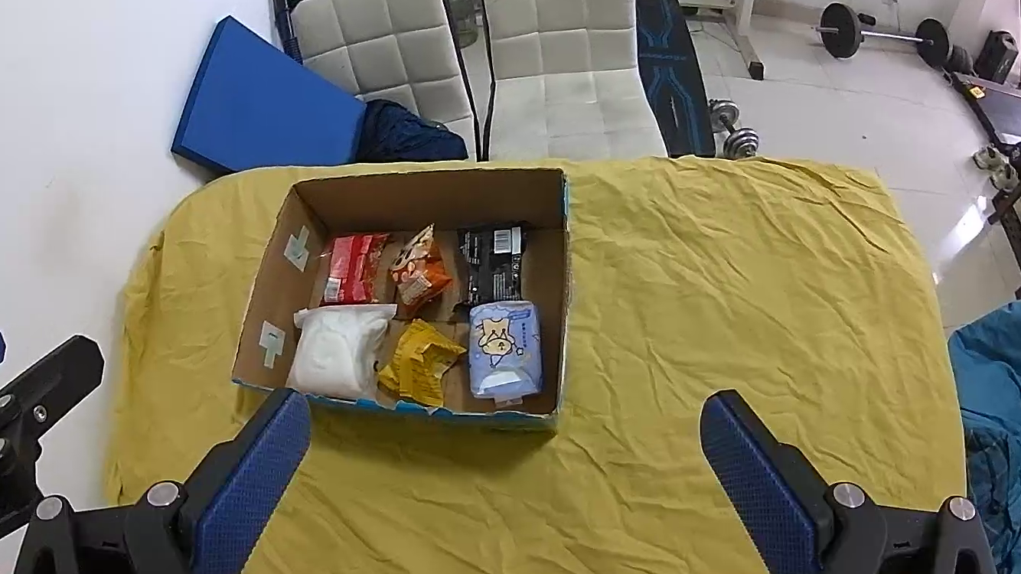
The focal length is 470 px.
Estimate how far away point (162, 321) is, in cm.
55.2
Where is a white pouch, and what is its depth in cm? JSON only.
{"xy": [341, 350], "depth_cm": 45.7}
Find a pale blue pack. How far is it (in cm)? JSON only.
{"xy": [505, 346], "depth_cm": 45.3}
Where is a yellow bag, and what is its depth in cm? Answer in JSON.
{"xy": [422, 360], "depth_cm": 45.5}
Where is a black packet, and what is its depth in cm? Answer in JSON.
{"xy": [497, 259], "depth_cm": 52.1}
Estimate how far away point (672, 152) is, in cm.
141.6
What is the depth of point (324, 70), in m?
1.002
